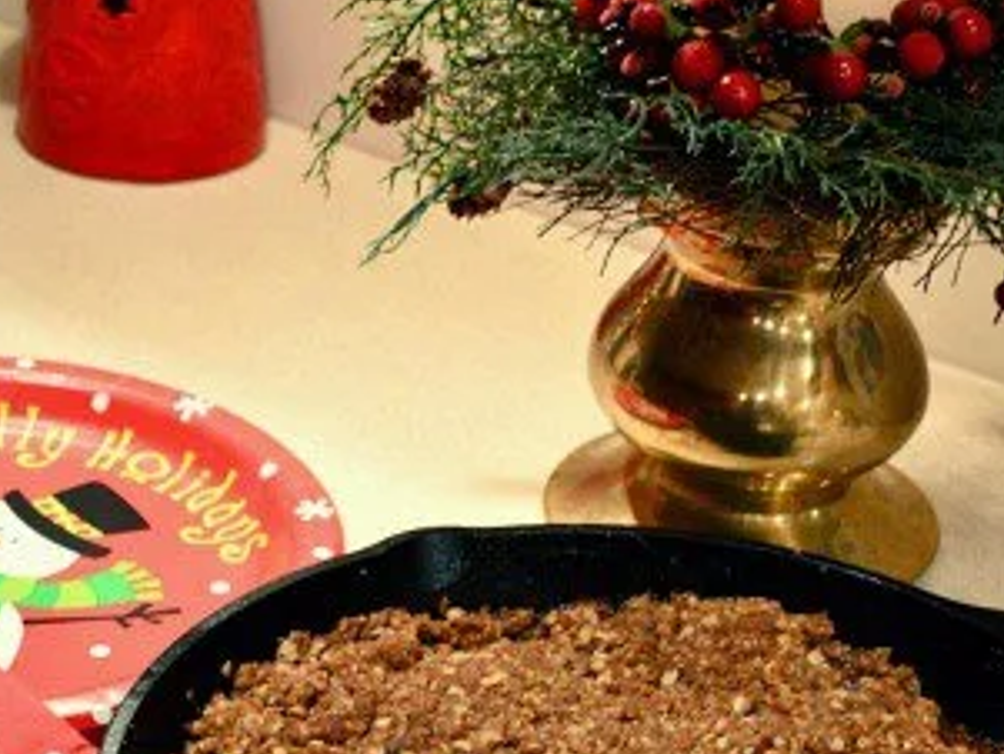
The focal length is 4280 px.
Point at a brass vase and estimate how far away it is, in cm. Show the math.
Position in the image: (758, 402)
Edge pixels: (592, 355), (905, 442)
Size in pixels = sqrt((905 - 592)**2 + (442 - 355)**2) = 325 px
Physical size ~ 10.0 cm
Distance from the camera = focal length * physical size / size in pixels = 4280 * 10.0 / 325 = 131.7 cm
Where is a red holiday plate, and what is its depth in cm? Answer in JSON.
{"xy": [31, 512], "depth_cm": 134.9}
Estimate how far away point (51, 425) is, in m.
1.373
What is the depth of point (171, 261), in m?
1.413
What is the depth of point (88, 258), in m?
1.425
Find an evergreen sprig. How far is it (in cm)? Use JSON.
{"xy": [775, 158], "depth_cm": 123.9}
